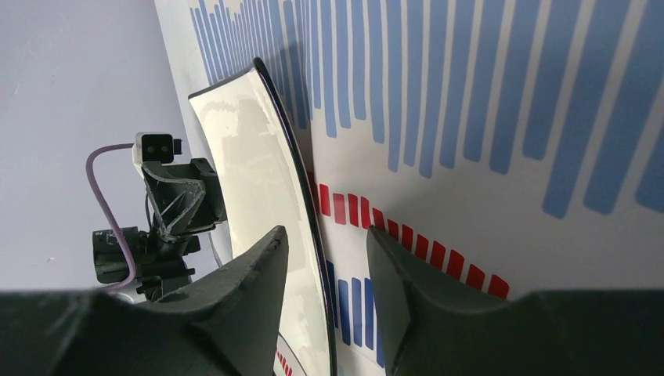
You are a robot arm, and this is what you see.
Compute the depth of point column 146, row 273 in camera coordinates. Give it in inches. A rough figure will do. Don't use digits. Nineteen inches
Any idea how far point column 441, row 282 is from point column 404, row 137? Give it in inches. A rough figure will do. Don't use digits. Two inches
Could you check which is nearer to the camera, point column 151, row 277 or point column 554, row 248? Point column 554, row 248
